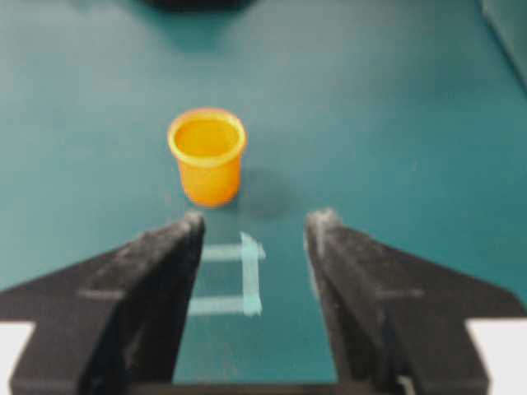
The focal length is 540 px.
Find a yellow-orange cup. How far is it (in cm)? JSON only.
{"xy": [207, 139], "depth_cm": 43.5}
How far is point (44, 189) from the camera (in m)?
0.45
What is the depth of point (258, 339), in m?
0.36
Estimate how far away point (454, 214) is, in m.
0.45
